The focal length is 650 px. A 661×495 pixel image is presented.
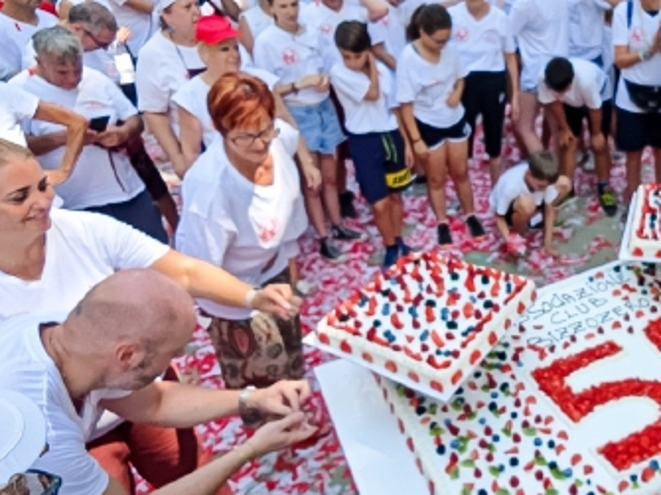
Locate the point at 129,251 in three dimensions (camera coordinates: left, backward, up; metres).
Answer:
(0.76, -2.57, -0.02)

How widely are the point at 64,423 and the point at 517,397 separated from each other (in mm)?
1529

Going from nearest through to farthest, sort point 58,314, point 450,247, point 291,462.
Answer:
1. point 58,314
2. point 291,462
3. point 450,247

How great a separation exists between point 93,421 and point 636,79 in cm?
444

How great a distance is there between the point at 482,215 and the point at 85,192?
3.23 metres

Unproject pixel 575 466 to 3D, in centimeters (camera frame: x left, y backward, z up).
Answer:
(-80, -207, -72)

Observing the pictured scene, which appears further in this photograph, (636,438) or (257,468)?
(257,468)

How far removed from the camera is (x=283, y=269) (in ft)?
10.9

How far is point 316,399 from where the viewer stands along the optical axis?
156 inches

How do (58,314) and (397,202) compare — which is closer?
(58,314)

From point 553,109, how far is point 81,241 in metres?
4.10

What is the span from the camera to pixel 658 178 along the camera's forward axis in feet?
16.8

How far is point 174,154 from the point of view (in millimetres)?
4396

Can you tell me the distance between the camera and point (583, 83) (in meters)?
5.08

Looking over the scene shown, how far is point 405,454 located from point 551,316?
0.98 metres

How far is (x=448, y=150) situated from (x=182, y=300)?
355 cm

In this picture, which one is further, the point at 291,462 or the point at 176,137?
the point at 176,137

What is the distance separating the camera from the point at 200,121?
3987 mm

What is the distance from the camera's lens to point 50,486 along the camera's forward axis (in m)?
1.31

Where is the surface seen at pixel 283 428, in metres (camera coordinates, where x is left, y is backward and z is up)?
(0.15, -2.09, -0.58)

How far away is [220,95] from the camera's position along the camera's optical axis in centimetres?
279

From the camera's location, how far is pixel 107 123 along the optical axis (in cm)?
417

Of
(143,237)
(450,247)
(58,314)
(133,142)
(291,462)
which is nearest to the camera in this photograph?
(58,314)
